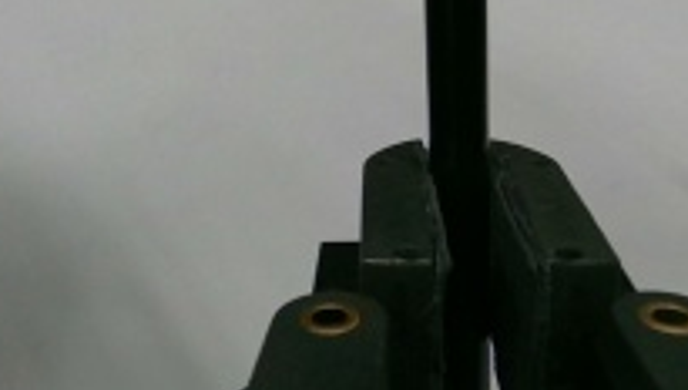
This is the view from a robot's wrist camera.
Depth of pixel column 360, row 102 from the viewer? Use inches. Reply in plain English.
Looking through the camera, pixel column 360, row 102 is about 11.7 inches away.

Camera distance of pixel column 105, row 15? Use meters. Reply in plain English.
Looking through the camera, pixel column 105, row 15 is about 0.347 meters away.

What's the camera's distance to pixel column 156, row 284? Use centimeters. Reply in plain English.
Pixel column 156, row 284 lies at roughly 23.9 centimeters from the camera.

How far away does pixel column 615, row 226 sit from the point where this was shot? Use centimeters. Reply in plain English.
Pixel column 615, row 226 has a depth from the camera of 24.6 centimeters.

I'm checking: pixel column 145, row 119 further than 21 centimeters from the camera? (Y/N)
Y

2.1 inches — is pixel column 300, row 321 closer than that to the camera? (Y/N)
N

